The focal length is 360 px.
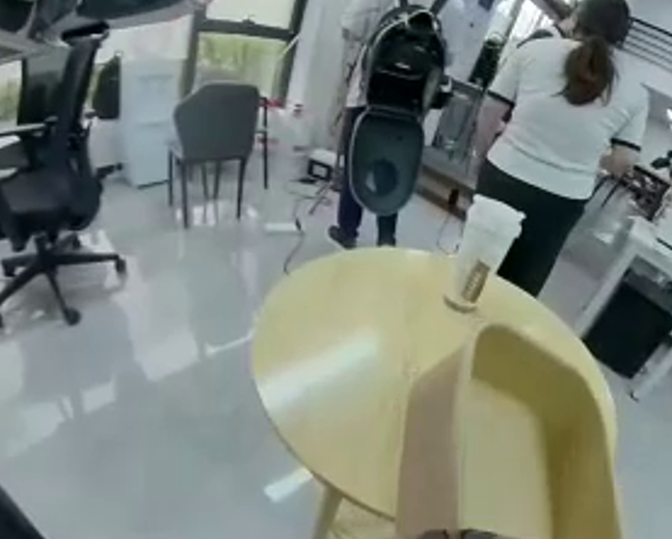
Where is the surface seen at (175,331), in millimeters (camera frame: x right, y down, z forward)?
(-682, 238, 1571)

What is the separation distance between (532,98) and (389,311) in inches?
37.16

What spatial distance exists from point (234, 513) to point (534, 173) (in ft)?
4.699

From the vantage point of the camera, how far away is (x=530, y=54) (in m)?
1.042

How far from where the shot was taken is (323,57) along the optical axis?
3.181m

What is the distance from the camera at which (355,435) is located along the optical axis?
39.7cm

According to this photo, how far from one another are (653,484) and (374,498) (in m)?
1.650

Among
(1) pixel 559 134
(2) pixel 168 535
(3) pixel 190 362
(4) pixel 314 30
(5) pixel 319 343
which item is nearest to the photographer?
(5) pixel 319 343

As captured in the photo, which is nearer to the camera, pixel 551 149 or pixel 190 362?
pixel 551 149

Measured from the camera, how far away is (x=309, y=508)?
982 millimetres

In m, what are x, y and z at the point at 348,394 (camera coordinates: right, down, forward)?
(0.011, 0.155, 0.448)

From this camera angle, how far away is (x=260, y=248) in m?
2.181

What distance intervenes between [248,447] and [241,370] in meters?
0.345

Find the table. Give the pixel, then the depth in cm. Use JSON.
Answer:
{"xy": [350, 362], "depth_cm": 49.5}

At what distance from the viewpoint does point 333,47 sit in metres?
3.155

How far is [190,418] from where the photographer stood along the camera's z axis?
1228 millimetres

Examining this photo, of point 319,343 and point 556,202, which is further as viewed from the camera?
point 556,202

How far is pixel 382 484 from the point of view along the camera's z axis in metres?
0.347
